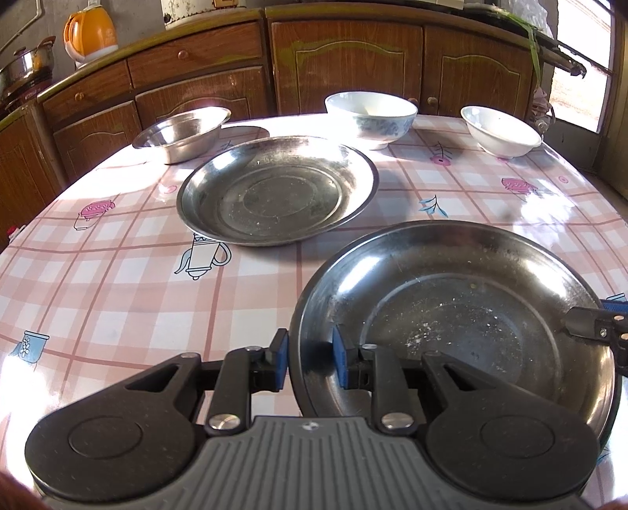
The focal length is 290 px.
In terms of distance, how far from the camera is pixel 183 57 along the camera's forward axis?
1.770 ft

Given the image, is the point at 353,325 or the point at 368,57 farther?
the point at 368,57

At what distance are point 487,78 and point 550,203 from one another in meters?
0.54

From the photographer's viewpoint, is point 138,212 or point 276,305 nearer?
point 276,305

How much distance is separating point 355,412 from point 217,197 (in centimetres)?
27.3

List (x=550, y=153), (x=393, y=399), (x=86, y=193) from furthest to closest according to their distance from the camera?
1. (x=550, y=153)
2. (x=86, y=193)
3. (x=393, y=399)

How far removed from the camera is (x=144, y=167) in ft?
1.35

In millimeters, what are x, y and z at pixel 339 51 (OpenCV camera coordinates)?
(65, -522, 562)

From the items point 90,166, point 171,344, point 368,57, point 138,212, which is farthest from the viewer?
point 90,166

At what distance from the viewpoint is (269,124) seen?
0.48 meters

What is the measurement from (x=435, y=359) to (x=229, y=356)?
71 millimetres

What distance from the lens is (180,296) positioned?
8.99 inches

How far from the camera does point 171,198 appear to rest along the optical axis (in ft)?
1.09

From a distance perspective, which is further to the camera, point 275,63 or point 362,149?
point 275,63

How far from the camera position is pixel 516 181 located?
33.8cm

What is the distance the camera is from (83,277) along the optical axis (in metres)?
0.24

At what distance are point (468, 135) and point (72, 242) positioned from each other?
66.0 centimetres

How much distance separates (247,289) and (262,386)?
135 mm

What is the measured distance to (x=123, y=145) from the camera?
67.9 cm

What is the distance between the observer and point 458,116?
67.0cm

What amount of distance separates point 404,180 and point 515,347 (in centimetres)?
23.7

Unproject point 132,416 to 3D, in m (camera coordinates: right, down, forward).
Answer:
(-0.045, 0.037, 0.056)

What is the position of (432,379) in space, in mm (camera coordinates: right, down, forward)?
(37, 34, 80)
